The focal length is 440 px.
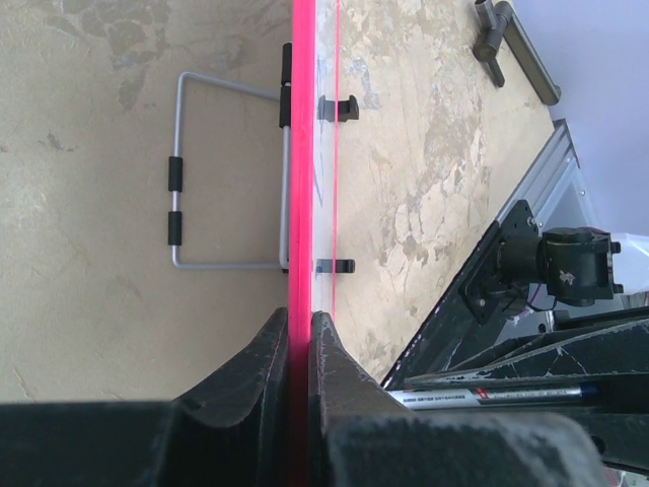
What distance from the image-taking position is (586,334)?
0.615 feet

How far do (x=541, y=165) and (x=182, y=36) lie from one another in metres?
0.579

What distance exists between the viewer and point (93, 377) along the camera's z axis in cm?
30.4

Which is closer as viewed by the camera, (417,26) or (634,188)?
(417,26)

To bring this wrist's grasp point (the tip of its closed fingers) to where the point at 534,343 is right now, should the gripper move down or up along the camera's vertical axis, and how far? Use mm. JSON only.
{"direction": "down", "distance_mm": 26}

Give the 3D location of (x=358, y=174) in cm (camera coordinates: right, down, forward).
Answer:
(3.6, -7.3, 45.7)

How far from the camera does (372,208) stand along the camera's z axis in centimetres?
47.0

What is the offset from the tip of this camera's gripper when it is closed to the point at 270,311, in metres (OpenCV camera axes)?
(-0.041, 0.036, 0.243)

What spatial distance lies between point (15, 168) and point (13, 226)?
3.7 centimetres

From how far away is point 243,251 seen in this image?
375 mm

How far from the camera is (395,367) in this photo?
0.494 meters

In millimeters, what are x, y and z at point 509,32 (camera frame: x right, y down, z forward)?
(264, -300, 617)

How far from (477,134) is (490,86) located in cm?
7.7

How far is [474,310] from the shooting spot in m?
0.574

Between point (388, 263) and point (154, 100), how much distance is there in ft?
0.936

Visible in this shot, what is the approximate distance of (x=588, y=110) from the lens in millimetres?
700

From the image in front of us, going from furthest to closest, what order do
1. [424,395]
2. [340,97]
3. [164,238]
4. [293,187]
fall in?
[340,97]
[164,238]
[424,395]
[293,187]

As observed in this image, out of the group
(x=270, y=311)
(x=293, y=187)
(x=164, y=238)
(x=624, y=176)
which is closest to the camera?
(x=293, y=187)

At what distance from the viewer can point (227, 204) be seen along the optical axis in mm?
366

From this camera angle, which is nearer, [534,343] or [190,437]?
[190,437]

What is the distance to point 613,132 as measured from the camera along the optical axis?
0.700 metres

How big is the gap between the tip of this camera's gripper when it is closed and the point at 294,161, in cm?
5.9

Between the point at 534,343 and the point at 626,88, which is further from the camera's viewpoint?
the point at 626,88

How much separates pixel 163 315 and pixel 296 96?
0.875 feet

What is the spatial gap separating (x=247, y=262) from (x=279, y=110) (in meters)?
0.140

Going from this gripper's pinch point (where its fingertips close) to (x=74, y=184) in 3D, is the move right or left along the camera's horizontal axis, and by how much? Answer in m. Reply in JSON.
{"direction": "left", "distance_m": 0.163}

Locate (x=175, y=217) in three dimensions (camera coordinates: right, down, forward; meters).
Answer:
(-0.115, -0.020, 0.337)
